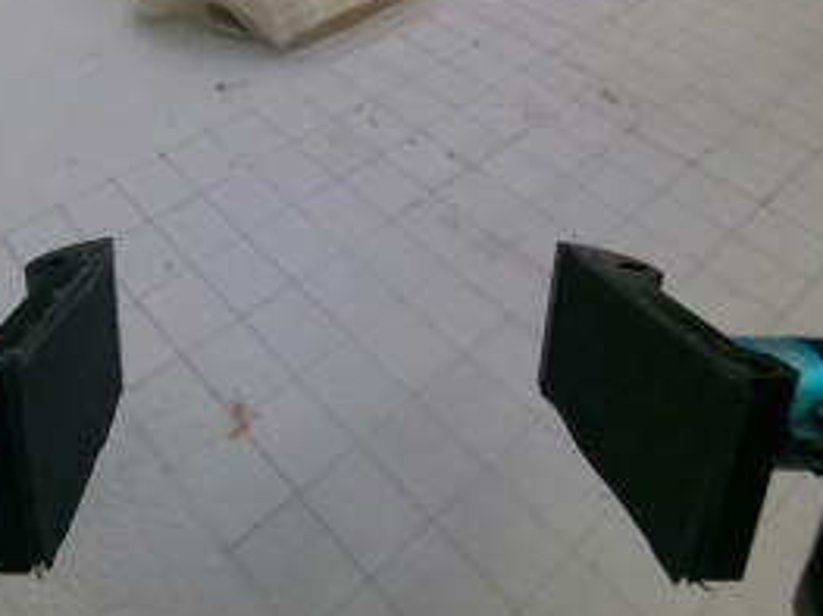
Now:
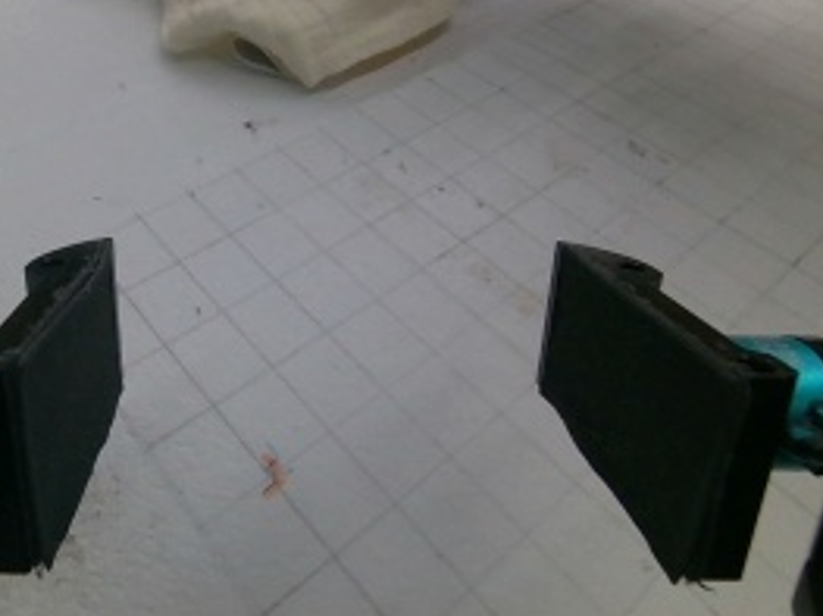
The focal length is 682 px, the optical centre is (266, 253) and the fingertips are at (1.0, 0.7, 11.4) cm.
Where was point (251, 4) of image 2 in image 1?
out of view
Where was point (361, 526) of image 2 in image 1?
[325, 465]
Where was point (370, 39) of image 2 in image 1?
out of view
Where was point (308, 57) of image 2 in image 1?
[277, 16]
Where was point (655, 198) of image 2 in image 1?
[626, 144]
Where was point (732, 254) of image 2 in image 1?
[701, 195]
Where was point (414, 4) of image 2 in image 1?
out of view
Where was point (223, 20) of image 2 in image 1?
out of view
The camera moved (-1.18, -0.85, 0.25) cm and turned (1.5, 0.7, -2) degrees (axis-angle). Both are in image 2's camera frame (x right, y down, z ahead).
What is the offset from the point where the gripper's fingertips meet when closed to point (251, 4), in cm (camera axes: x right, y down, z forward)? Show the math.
In image 1: out of view, so can't triangulate
Depth: about 26.4 cm
Right of the camera = (x - centre x) * depth / focal length = (251 - 266) * 26.4 / 682 = -0.6 cm
Down from the camera = (y - centre y) * depth / focal length = (4 - 253) * 26.4 / 682 = -9.6 cm
From the fingertips = (right, down, depth) - fingertips = (-0.6, -9.6, 26.4) - (1.0, 0.7, 11.4) = (-1.6, -10.3, 15.0) cm
Between the fingers? no
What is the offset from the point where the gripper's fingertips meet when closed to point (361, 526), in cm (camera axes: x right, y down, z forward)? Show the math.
In image 1: (325, 465)
Lens distortion: small
Corrected for the turn = (325, 465) rotated by (-1.5, -0.7, 2) degrees = (309, 486)
Shift in x = 309 - 361 = -52 px
Pixels from centre = 309 - 266 = 43 px
Depth = (focal length * move right - pixels from centre * move ahead) / shift = (682 * (-1.18) - 43 * 0.25) / (-52) = (-804.76 - 10.75) / (-52) = -815.51 / (-52) = 15.7 cm
Right of the camera = (x - centre x) * depth / focal length = (361 - 266) * 15.7 / 682 = 2.2 cm
Down from the camera = (y - centre y) * depth / focal length = (526 - 253) * 15.7 / 682 = 6.3 cm
From the fingertips = (right, down, depth) - fingertips = (2.2, 6.3, 15.7) - (1.0, 0.7, 11.4) = (1.2, 5.6, 4.3) cm
Between the fingers? no
